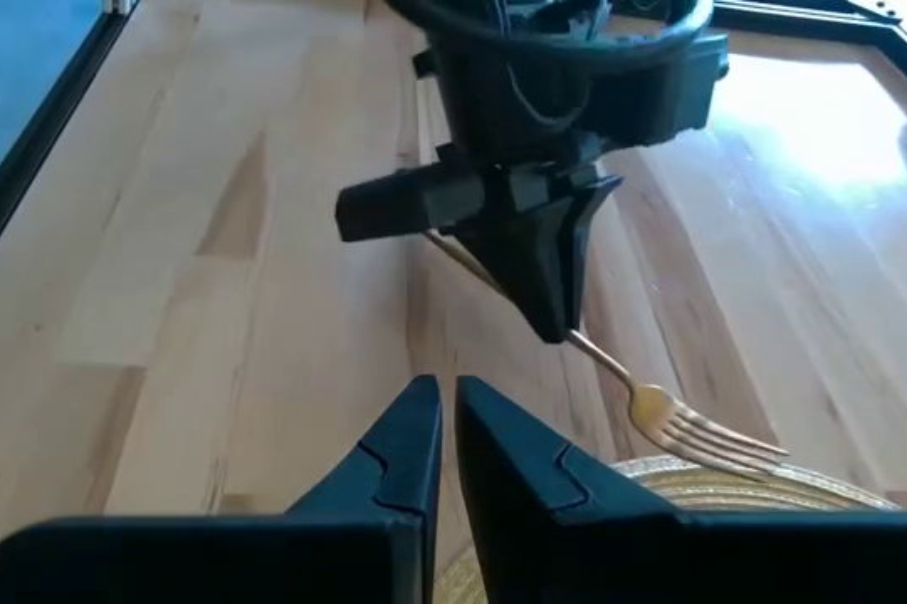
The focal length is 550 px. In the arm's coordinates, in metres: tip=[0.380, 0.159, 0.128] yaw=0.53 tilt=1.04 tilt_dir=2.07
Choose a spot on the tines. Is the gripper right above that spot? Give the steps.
Tines: at (694, 438)
Going straight down, the gripper lands at: (405, 569)
Offset right in the picture ≈ 0.143 m
Offset up in the picture ≈ 0.064 m
Picture right, in the arm's axes = (cos(yaw), sin(yaw)) = (cos(0.53), sin(0.53)) = (0.863, 0.506)
Picture up, in the arm's axes = (-sin(yaw), cos(yaw)) = (-0.506, 0.863)
Move = offset right × picture right + offset up × picture up = 0.143 × (0.863, 0.506) + 0.064 × (-0.506, 0.863) = (0.091, 0.128) m
Goal = tip + move = (0.380, 0.159) + (0.091, 0.128) = (0.471, 0.287) m
Length of the move = √(0.091² + 0.128²) = 0.157 m
Lined up (within 0.02 m)? 0.157 ≥ 0.02, so no
